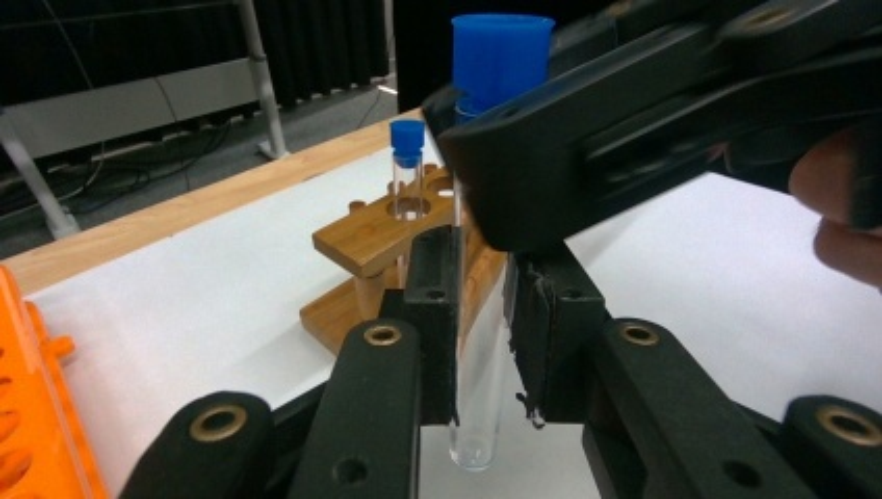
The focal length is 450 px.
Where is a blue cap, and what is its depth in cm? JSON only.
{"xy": [500, 40], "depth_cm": 6.2}
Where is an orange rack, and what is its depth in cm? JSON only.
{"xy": [46, 460], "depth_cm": 16.0}
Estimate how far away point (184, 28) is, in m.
1.731
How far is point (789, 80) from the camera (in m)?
0.060
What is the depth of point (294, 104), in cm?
225.1
